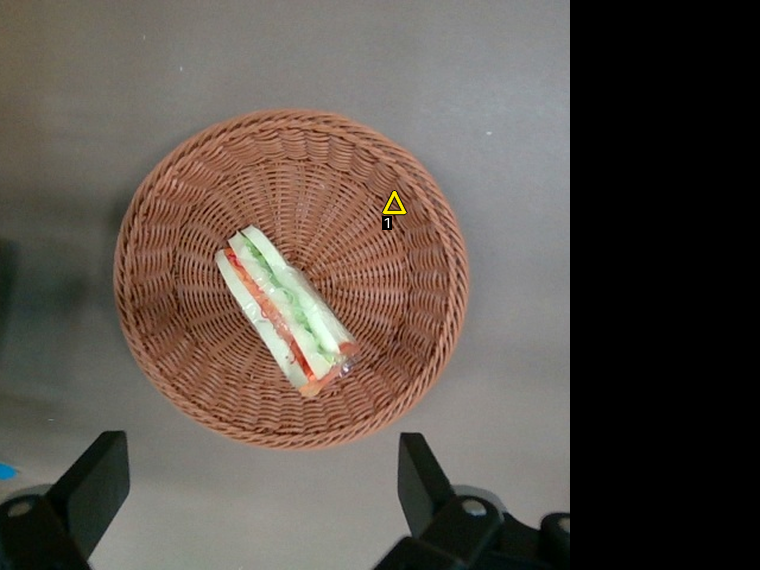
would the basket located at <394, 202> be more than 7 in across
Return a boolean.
True
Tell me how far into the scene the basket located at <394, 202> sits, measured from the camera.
15.2 in
